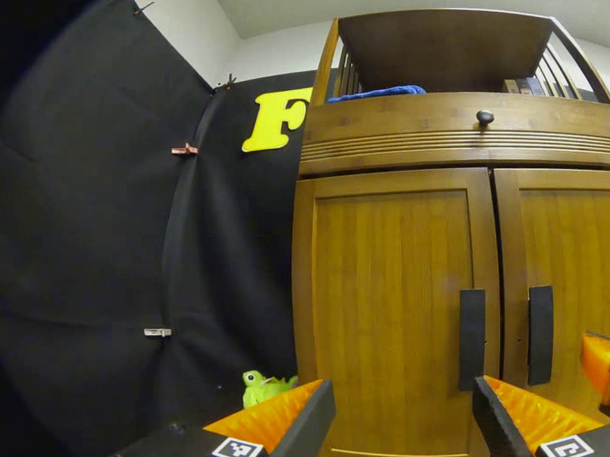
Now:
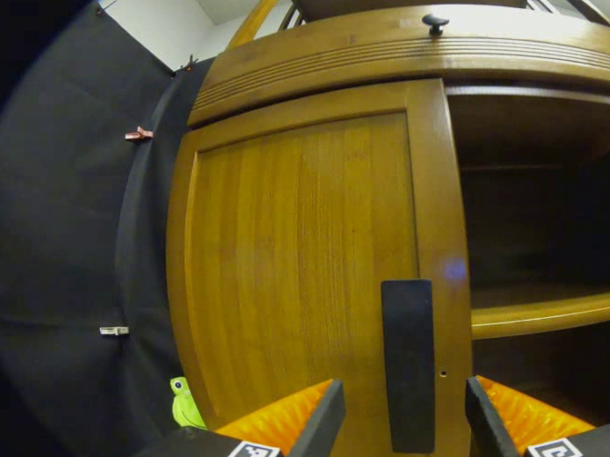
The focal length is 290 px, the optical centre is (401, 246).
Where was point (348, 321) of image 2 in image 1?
[432, 314]
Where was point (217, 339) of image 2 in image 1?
[334, 331]
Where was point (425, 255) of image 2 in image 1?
[477, 277]
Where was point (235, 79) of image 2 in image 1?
[335, 141]
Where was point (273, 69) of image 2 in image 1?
[368, 140]
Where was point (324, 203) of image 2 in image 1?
[419, 246]
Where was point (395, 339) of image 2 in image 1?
[465, 321]
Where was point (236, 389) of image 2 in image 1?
[345, 375]
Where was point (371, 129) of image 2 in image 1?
[446, 201]
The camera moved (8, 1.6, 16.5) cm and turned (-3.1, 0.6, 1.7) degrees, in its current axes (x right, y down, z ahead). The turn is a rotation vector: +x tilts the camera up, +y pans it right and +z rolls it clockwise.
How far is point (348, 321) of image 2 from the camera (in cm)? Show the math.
Match in image 1: (432, 314)
Lens distortion: too large to triangulate
Depth by eye ~ 21.4 cm
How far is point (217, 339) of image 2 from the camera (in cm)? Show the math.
Match in image 1: (334, 331)
Lens distortion: too large to triangulate
Depth by eye ~ 22.2 cm
